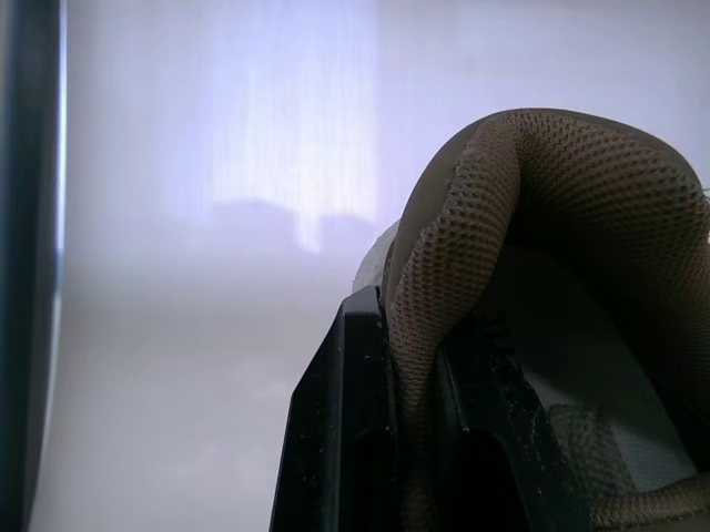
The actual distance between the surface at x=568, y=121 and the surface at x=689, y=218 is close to 2 centimetres.
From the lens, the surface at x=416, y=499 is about 7 centimetres away.
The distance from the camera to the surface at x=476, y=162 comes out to 6 centimetres.
